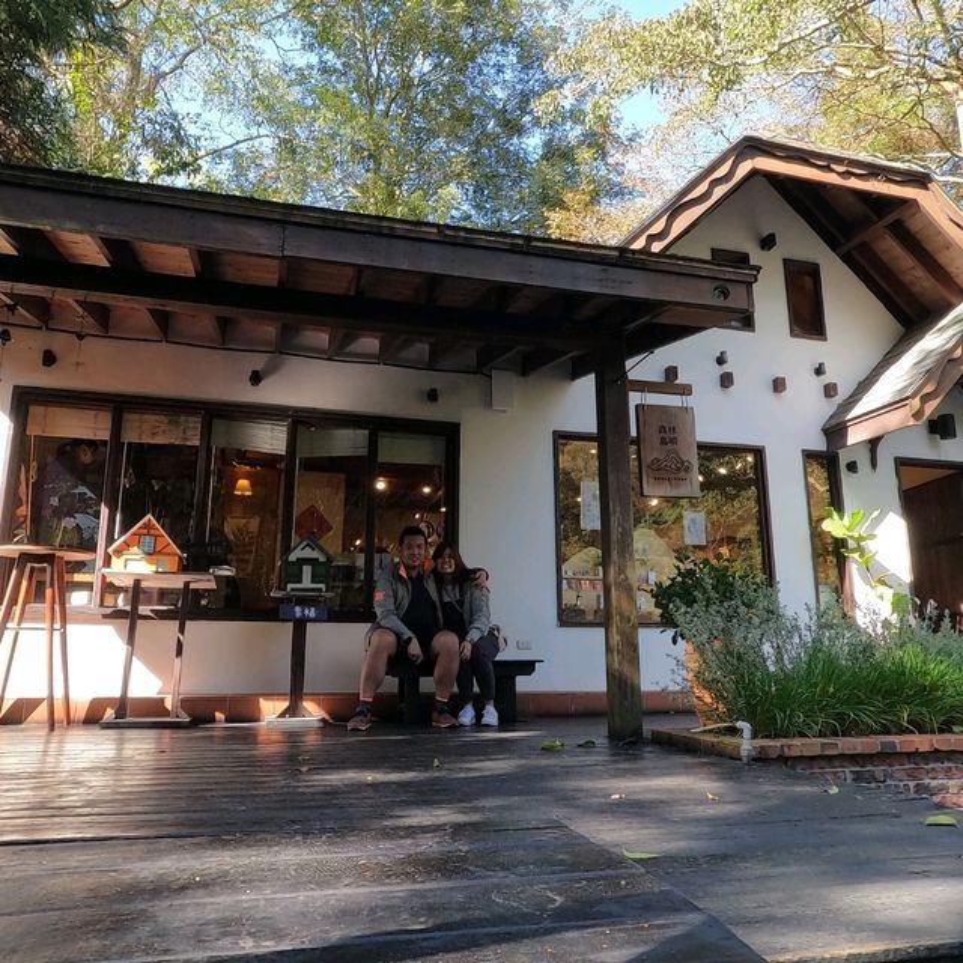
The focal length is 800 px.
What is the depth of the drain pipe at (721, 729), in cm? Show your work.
Edge pixels: (696, 727), (752, 760)
Physical span: about 28.9 cm
Span in the image = sqrt((752 - 696)^2 + (760 - 727)^2) = 65 px
Depth = focal length * physical span / span in the image = 800 * 28.9 / 65 = 355.7 cm
